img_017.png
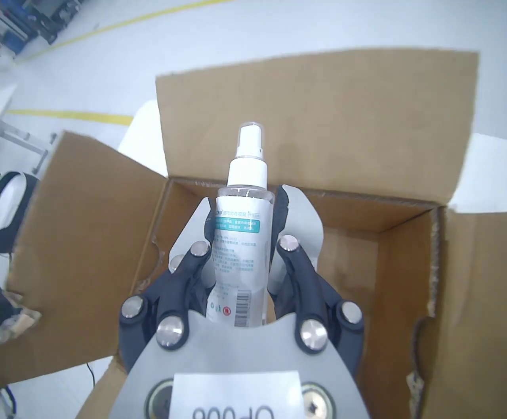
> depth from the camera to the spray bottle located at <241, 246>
~11.1 cm.
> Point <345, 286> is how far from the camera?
~28.8 cm.
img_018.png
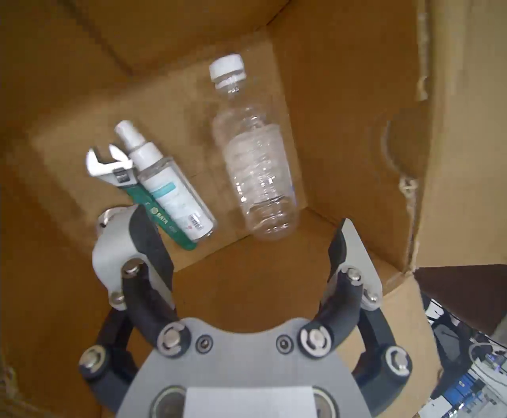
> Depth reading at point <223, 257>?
~25.7 cm.
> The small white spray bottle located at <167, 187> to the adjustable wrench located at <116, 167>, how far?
~5.3 cm.
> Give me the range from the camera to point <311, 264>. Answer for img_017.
~8.0 cm.
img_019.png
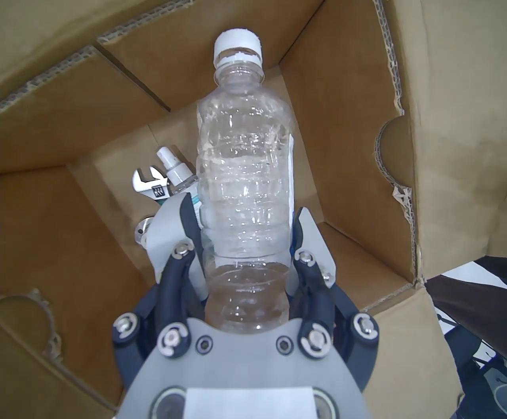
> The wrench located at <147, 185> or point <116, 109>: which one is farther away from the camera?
The wrench located at <147, 185>.
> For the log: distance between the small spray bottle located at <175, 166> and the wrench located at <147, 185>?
~4.4 cm.
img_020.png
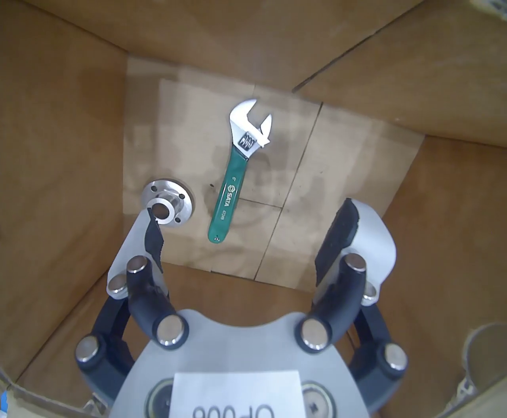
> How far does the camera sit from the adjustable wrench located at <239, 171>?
~18.8 cm.
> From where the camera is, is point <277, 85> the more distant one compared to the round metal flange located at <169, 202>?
Nope.
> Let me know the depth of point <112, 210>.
~20.0 cm.
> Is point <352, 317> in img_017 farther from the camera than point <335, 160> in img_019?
Nope.
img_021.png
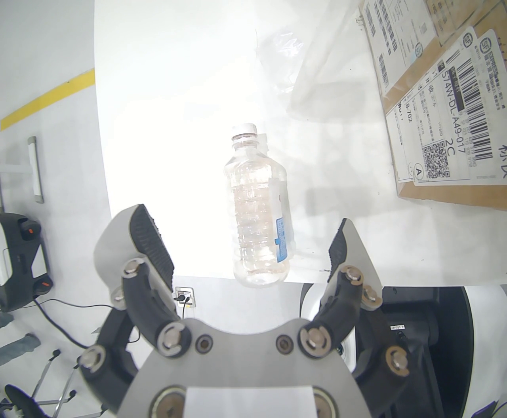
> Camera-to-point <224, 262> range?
~27.2 cm.
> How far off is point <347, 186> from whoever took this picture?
~22.1 cm.
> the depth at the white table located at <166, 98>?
~27.1 cm.
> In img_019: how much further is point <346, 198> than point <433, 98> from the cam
~11.1 cm.
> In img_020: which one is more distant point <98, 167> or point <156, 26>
Point <98, 167>.
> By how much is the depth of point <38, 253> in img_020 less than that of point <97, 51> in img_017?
202.0 cm.
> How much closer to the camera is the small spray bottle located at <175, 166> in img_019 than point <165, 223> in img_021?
6.4 cm.
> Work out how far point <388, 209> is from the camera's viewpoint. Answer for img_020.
~20.4 cm.
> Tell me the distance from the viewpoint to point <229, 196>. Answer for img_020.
~19.7 cm.
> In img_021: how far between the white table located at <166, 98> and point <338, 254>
~30.3 cm.
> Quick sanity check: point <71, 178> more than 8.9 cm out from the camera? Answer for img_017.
Yep.
